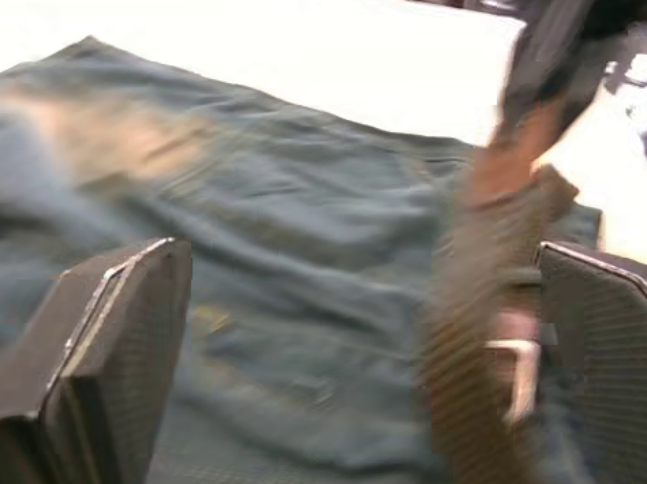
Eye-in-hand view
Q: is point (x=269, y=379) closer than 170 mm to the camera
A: no
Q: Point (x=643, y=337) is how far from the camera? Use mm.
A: 71 mm
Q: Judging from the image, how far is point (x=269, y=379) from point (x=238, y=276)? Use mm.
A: 68 mm
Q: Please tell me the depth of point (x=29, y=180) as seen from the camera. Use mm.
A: 330 mm
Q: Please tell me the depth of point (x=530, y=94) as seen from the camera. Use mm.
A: 197 mm
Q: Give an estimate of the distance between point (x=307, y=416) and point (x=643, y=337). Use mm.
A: 184 mm
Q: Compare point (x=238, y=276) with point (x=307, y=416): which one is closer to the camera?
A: point (x=307, y=416)
